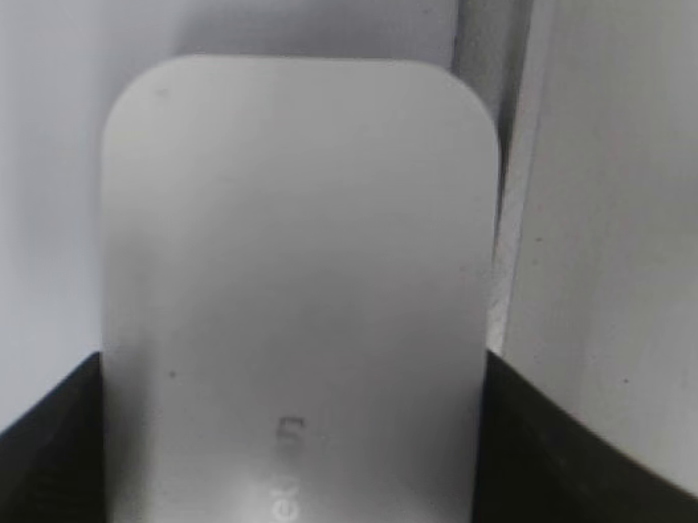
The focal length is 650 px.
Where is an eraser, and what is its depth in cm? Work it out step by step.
Location: (298, 268)
Opposite edges: (103, 325), (483, 332)
Apparent size = sqrt((483 - 103)^2 + (332 - 325)^2) = 380 px
Physical size ≈ 5.8 cm
Depth = focal length * physical size / apparent size = 650 * 5.8 / 380 = 9.9 cm
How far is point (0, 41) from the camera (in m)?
0.14
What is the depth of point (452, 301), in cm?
9.9
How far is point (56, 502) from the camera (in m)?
0.08
